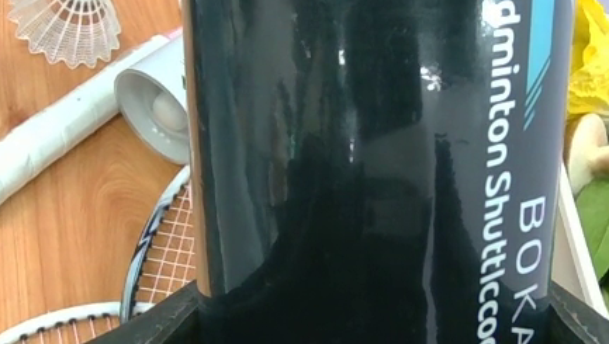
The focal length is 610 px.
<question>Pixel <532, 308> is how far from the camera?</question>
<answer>Estimated at 97 millimeters.</answer>
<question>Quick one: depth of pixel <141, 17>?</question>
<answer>About 461 millimeters from the camera.</answer>
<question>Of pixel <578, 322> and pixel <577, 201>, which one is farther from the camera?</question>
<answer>I'd go with pixel <577, 201>.</answer>
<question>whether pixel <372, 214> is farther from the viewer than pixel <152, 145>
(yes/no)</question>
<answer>No.</answer>
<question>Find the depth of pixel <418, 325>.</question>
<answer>87 millimeters or so.</answer>
